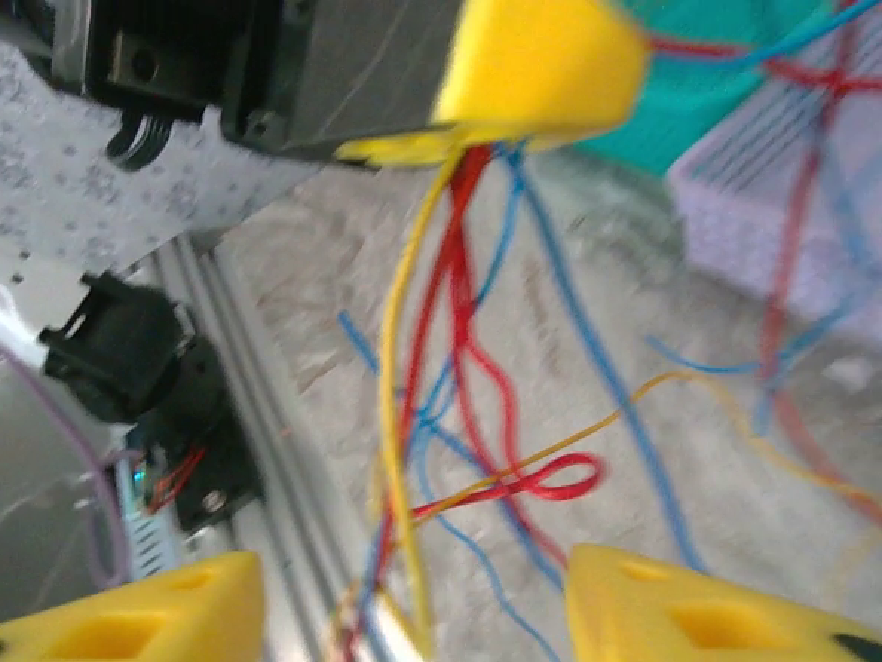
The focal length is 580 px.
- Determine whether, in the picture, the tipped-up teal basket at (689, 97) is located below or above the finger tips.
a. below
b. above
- b.
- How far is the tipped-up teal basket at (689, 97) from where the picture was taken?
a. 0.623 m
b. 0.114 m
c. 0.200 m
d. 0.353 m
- d.
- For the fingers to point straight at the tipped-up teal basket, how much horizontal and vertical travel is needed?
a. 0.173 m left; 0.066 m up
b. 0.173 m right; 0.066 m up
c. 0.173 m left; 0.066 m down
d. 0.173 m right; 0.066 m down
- b.
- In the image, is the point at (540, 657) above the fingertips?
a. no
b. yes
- a.
